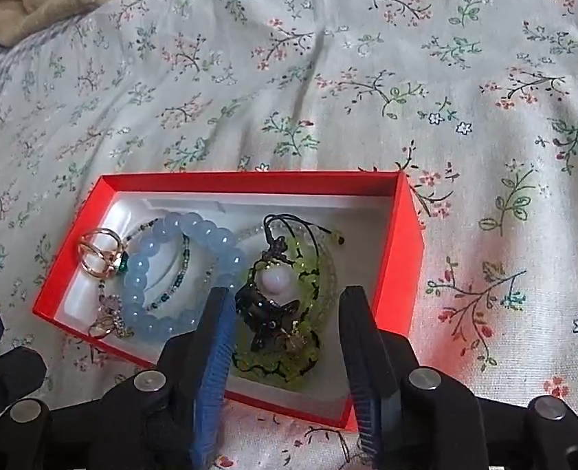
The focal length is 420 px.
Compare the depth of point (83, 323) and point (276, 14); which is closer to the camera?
Point (83, 323), by the look of it.
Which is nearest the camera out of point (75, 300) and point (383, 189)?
The nearer one is point (383, 189).
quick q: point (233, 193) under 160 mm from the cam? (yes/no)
no
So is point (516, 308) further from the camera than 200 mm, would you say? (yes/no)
no
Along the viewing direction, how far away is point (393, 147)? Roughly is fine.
230 mm or so.
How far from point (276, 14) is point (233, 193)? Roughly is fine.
About 239 mm.
